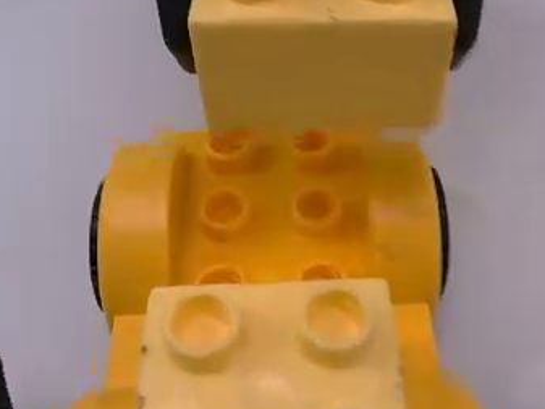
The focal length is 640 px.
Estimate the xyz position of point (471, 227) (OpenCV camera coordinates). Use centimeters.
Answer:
(4.4, 0.5, 13.8)

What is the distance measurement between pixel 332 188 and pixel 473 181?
0.048 metres

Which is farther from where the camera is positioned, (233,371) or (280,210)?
(280,210)

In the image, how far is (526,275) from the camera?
0.130 metres

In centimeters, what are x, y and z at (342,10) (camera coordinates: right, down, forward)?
(0.8, -2.3, 7.3)

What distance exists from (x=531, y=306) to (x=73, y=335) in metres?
0.090

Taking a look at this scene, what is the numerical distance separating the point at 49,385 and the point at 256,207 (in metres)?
0.050

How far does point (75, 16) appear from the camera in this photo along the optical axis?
0.192 metres

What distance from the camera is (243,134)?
0.397 feet

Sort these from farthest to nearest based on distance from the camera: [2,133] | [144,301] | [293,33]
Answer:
[2,133] → [144,301] → [293,33]

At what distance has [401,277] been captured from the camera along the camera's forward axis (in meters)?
0.102

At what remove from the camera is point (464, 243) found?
0.135m

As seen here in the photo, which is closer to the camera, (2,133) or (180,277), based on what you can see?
(180,277)

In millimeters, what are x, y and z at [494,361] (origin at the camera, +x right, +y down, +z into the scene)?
(41, 29, 119)

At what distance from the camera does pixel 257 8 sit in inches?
2.88

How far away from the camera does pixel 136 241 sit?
0.103 meters

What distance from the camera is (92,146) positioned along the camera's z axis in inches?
6.19

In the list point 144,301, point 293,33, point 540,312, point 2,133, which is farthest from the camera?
point 2,133

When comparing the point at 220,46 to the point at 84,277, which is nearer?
the point at 220,46

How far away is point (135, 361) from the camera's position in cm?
9.5

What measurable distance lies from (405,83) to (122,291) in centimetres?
5.6

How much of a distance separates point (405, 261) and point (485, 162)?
0.059m
